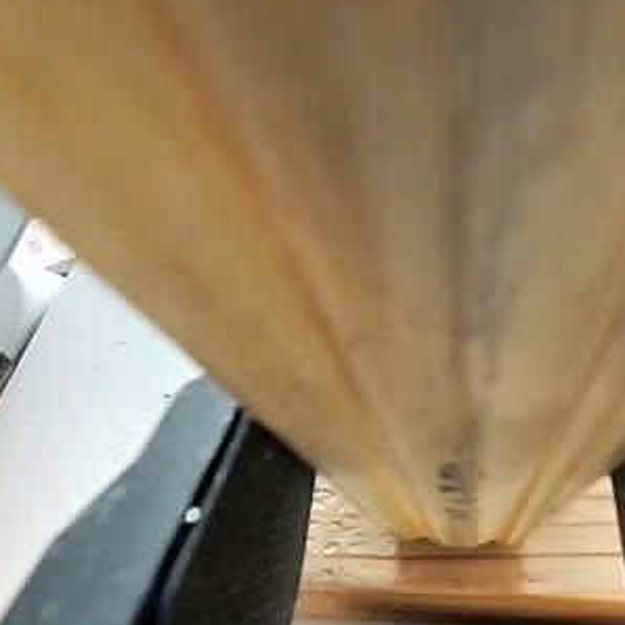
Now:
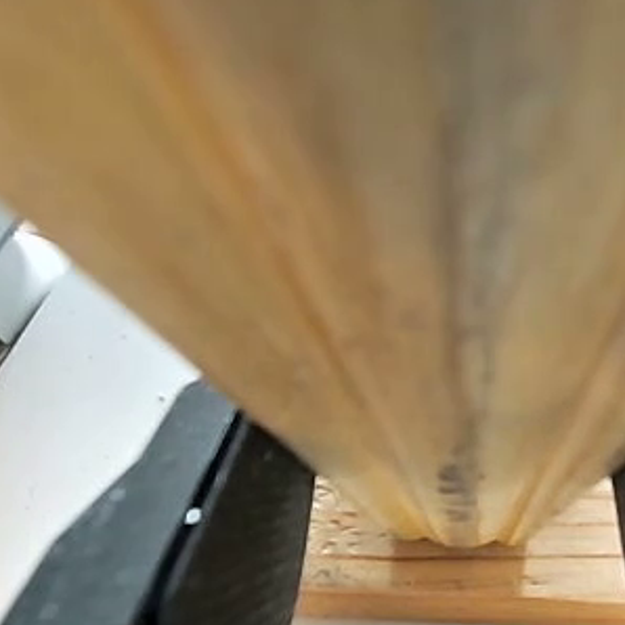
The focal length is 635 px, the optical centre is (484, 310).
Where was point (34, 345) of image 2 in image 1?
[38, 360]
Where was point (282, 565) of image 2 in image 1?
on the gripper
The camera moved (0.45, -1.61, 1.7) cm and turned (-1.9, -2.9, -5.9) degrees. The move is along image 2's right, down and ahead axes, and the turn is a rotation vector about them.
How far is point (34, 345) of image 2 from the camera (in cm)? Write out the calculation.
In image 1: (38, 360)
Lens distortion: small
With the camera's turn undone = (38, 360) rotated by (1.9, 2.9, 5.9) degrees = (83, 295)
Shift in y = 295 - 345 = -50 px
Pixels from centre = 295 - 310 = -15 px
Depth = (focal length * move down - pixels from centre * move ahead) / shift = (635 * (-1.61) - (-15) * 1.7) / (-50) = (-1022.35 - (-25.5)) / (-50) = -996.85 / (-50) = 19.9 cm
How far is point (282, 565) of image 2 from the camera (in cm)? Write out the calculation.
In image 1: it moves with the camera, so can't triangulate
Estimated depth: about 7.7 cm
